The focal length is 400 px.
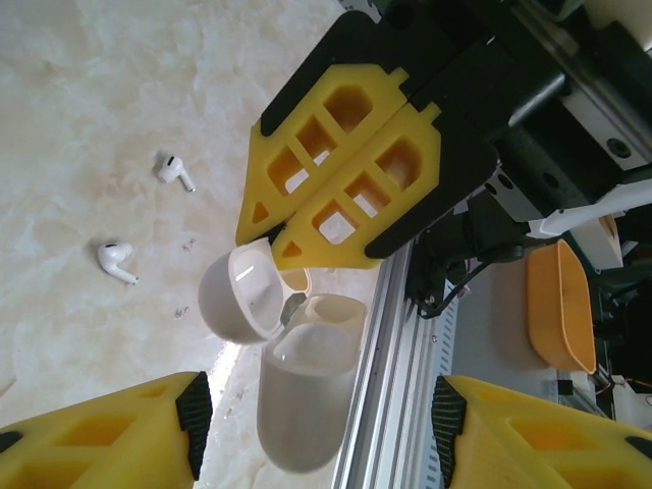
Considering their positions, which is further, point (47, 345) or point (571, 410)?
point (47, 345)

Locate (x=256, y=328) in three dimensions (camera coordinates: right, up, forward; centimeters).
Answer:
(-1.4, -1.8, 9.0)

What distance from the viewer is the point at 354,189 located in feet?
0.350

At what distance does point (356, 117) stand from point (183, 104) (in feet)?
0.923

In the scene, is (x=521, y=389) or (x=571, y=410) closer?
(x=571, y=410)

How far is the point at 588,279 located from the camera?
3.054ft

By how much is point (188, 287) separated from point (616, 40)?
0.288m

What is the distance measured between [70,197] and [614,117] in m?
0.293

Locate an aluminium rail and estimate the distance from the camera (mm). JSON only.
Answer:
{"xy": [392, 368], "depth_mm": 448}

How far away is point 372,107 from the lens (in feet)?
0.317

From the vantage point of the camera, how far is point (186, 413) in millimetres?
80

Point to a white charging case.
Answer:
(307, 391)

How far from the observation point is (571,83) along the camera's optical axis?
0.091m

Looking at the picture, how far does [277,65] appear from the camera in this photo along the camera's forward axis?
1.433ft

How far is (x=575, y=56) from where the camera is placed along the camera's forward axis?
88 millimetres

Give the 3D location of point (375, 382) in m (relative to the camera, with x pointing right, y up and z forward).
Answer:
(0.060, -0.143, 0.424)

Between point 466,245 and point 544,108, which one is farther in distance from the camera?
point 466,245

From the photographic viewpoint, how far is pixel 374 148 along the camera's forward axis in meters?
0.098

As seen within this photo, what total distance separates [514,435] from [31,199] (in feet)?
0.951
